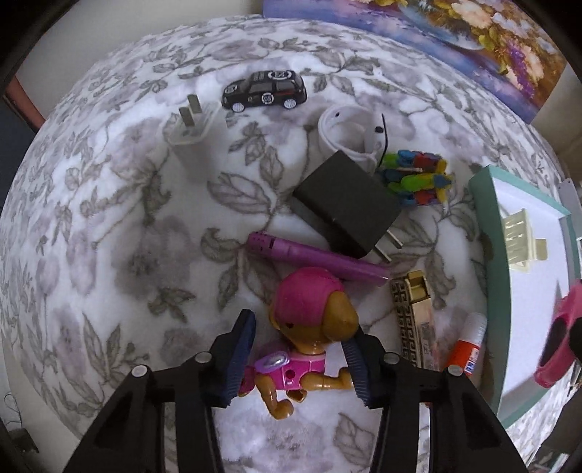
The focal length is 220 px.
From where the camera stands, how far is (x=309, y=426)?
10.9 centimetres

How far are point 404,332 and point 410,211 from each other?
83 mm

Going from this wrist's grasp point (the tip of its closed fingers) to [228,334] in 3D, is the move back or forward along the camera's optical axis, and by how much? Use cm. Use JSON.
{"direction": "back", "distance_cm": 3.7}

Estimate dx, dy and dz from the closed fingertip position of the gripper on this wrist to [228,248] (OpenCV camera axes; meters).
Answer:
(-0.040, -0.039, 0.001)

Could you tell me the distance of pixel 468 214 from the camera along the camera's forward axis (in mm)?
144

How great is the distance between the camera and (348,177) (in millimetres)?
114

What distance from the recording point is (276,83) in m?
0.137

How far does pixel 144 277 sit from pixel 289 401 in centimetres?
11.8

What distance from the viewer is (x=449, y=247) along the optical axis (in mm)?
137

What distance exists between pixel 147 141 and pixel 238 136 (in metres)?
0.088

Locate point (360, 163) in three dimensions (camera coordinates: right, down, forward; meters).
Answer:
(0.042, -0.059, 0.129)

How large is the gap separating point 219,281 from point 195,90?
0.615ft

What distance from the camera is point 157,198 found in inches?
5.38

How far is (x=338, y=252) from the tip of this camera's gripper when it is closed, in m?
0.046

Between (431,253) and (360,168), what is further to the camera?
(431,253)

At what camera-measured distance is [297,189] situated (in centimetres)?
11.1

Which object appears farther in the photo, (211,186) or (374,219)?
(211,186)

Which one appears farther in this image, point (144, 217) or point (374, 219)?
point (144, 217)

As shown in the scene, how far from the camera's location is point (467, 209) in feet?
0.476

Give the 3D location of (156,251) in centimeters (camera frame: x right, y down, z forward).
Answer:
(-9.2, -0.3, 12.9)

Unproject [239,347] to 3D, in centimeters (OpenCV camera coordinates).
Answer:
(-2.4, 3.9, 8.9)

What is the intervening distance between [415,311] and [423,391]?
55mm

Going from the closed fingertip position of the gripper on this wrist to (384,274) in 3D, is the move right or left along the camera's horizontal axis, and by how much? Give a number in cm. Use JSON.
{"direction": "right", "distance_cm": 5.1}

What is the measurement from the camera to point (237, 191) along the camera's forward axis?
14.0cm

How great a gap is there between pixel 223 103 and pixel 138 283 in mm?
158
